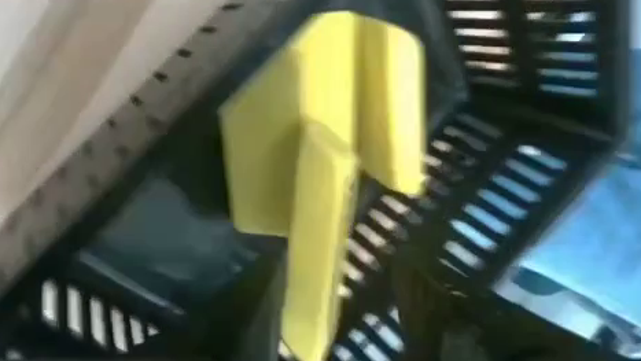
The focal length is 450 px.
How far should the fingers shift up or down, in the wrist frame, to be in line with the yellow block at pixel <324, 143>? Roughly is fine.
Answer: 0.03 m up
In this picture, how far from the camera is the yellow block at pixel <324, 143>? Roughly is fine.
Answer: approx. 0.11 m
